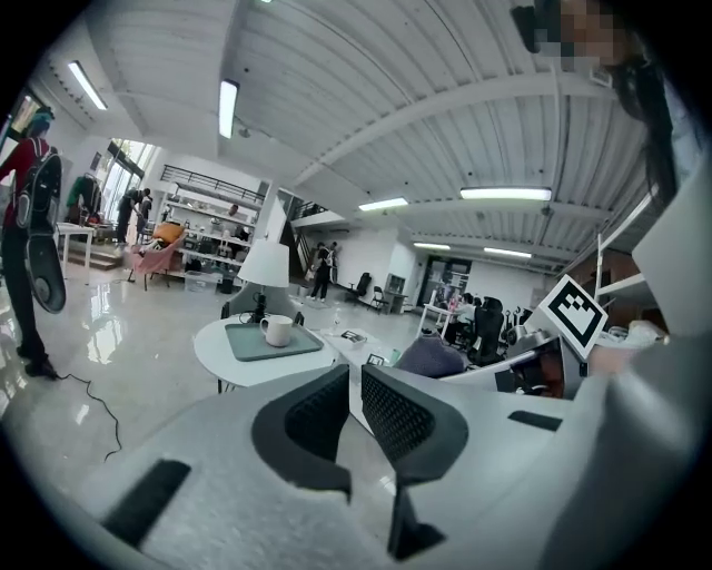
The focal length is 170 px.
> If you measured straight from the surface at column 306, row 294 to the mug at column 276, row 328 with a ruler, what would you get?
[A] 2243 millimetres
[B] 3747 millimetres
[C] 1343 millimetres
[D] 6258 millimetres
[B] 3747 millimetres
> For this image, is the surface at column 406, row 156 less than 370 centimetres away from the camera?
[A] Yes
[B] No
[A] Yes
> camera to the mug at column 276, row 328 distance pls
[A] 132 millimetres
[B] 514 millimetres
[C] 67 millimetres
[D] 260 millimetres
[B] 514 millimetres
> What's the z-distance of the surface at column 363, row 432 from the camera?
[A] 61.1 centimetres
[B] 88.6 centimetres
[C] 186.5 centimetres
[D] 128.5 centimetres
[B] 88.6 centimetres
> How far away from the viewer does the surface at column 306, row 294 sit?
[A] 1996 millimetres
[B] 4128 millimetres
[B] 4128 millimetres
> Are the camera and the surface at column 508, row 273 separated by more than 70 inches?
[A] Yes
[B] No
[A] Yes
